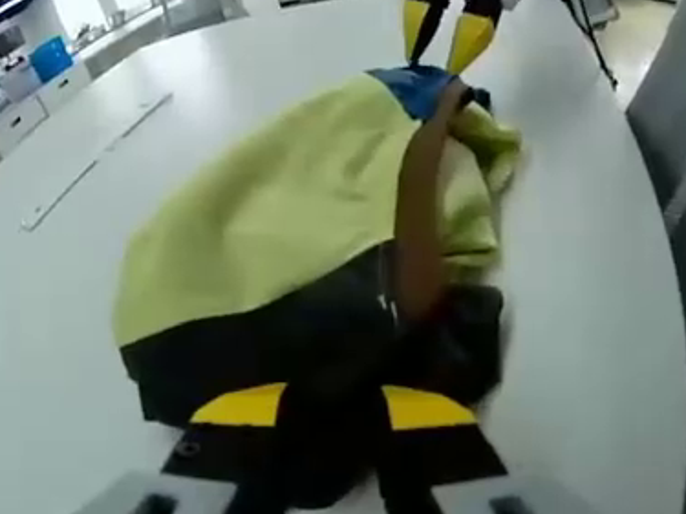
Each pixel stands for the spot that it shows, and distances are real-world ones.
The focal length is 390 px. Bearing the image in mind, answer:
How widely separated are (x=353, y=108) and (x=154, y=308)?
14.8cm

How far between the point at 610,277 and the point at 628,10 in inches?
174.35

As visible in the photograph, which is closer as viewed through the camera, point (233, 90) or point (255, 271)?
point (255, 271)

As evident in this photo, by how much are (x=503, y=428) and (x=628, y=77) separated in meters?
2.489

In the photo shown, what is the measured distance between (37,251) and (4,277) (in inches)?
2.27

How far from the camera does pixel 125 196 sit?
0.329 meters

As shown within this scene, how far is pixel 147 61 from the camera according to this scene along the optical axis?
0.788 meters

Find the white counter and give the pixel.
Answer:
(4, 381)

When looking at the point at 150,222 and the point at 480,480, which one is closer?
the point at 480,480

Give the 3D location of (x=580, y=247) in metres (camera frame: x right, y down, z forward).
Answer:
(0.129, -0.002, 0.180)

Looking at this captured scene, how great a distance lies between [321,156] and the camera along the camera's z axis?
189 mm

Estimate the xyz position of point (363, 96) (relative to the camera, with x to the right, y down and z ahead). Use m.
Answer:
(0.012, -0.094, 0.212)

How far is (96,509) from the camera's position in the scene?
2.08 inches

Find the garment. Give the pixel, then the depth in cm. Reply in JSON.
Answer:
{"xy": [278, 227], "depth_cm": 16.4}

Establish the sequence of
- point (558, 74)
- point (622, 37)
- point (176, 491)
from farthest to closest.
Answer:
1. point (622, 37)
2. point (558, 74)
3. point (176, 491)

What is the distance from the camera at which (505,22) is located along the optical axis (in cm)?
42.7

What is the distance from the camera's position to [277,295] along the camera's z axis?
0.150 metres

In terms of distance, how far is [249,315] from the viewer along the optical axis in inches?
5.72

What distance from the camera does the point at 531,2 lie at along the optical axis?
485 millimetres
